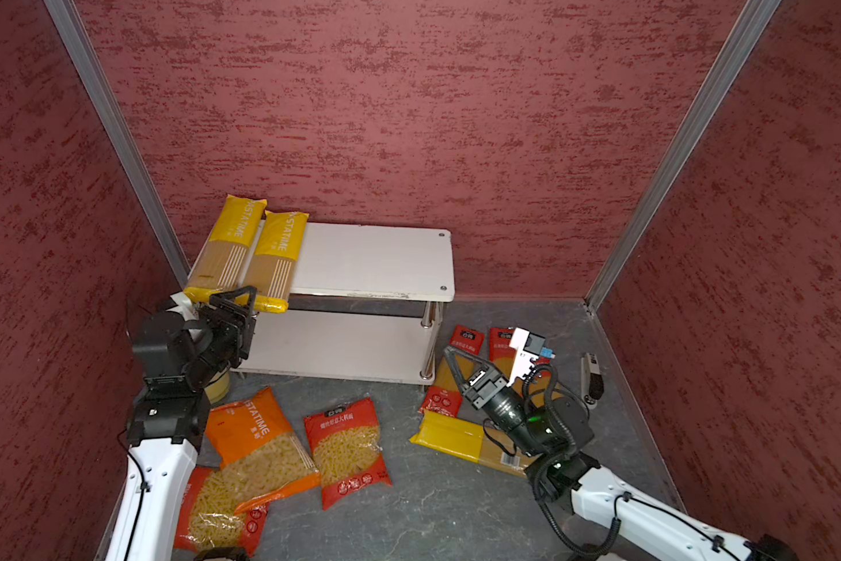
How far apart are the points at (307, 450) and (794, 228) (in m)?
0.96
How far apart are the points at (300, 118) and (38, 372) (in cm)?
67.3
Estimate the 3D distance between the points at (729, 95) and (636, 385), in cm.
65.1
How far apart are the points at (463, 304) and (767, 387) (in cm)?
68.3
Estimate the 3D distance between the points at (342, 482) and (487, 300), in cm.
70.1
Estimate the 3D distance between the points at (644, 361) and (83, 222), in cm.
129.3
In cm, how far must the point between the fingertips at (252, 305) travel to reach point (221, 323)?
10.7
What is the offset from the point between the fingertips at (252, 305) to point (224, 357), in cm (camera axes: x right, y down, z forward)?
-1.4, 8.4, -9.4
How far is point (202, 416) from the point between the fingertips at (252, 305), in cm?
23.4
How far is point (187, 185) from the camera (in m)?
0.98
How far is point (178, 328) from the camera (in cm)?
51.4
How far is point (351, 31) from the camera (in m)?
0.74
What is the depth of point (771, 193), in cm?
71.4
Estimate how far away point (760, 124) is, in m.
0.73
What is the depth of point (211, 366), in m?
0.59
